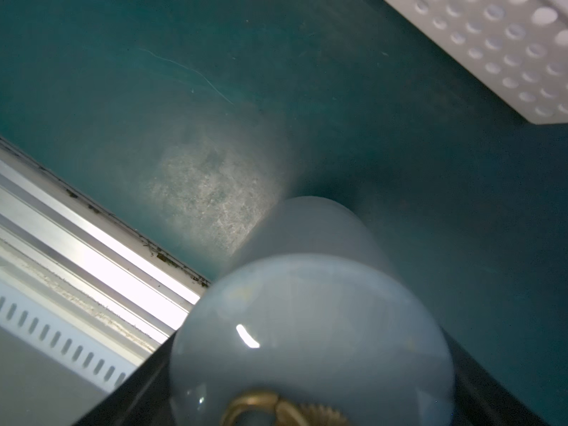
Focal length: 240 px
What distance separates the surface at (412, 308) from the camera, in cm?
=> 6.3
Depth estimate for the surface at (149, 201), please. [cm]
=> 20.2
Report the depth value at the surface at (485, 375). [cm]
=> 6.2
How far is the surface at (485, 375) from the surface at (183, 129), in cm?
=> 20.9
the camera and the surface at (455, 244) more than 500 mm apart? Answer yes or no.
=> No
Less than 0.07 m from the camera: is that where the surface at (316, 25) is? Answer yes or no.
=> No
